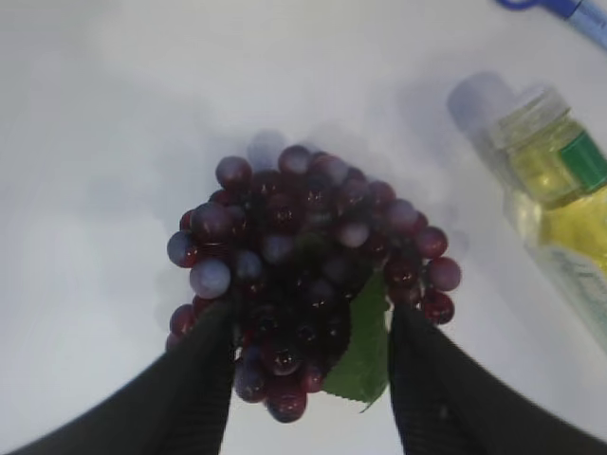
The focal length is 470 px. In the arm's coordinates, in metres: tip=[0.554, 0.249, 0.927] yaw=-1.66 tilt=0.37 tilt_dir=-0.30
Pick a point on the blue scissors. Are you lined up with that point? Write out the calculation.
Blue scissors: at (586, 16)
Going straight down, the gripper lands at: (290, 275)
Offset right in the image ≈ 0.181 m
Offset up in the image ≈ 0.152 m
Image right, in the arm's axes = (cos(yaw), sin(yaw)) = (cos(-1.66), sin(-1.66)) = (-0.089, -0.996)
Image up, in the arm's axes = (-sin(yaw), cos(yaw)) = (0.996, -0.089)
Move = offset right × image right + offset up × image up = 0.181 × (-0.089, -0.996) + 0.152 × (0.996, -0.089) = (0.135, -0.194) m
New position = tip + move = (0.554, 0.249) + (0.135, -0.194) = (0.689, 0.055) m
Distance to move = √(0.135² + (-0.194)²) = 0.236 m
Lined up (within 0.02 m)? 0.236 ≥ 0.02, so no
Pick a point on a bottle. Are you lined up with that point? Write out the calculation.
Bottle: at (557, 189)
Going straight down, the gripper lands at: (290, 275)
Offset right in the image ≈ 0.142 m
Offset up in the image ≈ 0.045 m
Image right, in the arm's axes = (cos(yaw), sin(yaw)) = (cos(-1.66), sin(-1.66)) = (-0.089, -0.996)
Image up, in the arm's axes = (-sin(yaw), cos(yaw)) = (0.996, -0.089)
Move = offset right × image right + offset up × image up = 0.142 × (-0.089, -0.996) + 0.045 × (0.996, -0.089) = (0.032, -0.145) m
New position = tip + move = (0.554, 0.249) + (0.032, -0.145) = (0.586, 0.104) m
Distance to move = √(0.032² + (-0.145)²) = 0.148 m
Lined up (within 0.02 m)? 0.148 ≥ 0.02, so no
